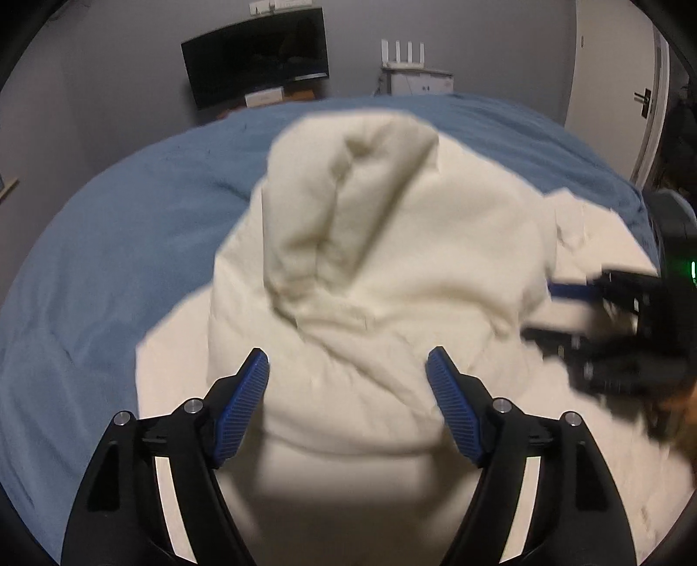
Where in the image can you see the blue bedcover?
[109,244]

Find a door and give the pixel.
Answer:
[619, 87]

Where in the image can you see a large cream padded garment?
[392, 270]

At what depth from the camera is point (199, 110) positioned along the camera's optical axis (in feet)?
3.38

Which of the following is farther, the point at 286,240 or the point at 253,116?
the point at 253,116

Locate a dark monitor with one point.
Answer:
[257,57]

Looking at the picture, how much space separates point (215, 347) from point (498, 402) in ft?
0.45

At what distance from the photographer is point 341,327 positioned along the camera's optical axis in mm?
134

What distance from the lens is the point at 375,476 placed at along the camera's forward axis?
119mm

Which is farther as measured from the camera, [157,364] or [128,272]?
[128,272]

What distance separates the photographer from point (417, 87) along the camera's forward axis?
3.476 ft

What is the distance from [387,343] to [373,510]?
96mm

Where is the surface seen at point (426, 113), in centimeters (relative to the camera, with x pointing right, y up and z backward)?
(17.3, 38.7, -48.7)

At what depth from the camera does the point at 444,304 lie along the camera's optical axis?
144 millimetres

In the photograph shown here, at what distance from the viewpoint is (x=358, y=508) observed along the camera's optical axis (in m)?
0.11

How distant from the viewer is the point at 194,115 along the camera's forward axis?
103.9 cm

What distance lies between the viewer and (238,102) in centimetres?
102.1

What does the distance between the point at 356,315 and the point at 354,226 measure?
0.04m

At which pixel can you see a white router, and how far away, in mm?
(404, 65), 1016 mm

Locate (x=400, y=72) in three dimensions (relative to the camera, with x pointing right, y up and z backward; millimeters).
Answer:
(257, 1074, -1002)

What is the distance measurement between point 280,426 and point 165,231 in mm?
295

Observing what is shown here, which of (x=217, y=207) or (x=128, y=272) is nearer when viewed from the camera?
(x=128, y=272)
